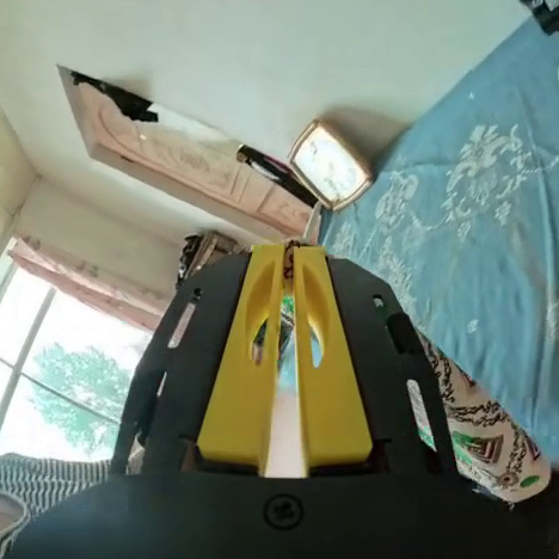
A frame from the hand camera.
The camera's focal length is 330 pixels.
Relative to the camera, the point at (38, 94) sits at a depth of 1.97 m.
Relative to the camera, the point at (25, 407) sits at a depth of 3.34 m.
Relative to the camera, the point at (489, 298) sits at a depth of 0.62 m.
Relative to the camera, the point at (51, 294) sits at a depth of 3.64 m.
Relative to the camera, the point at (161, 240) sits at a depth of 3.88 m.
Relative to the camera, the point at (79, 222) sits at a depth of 3.62 m.
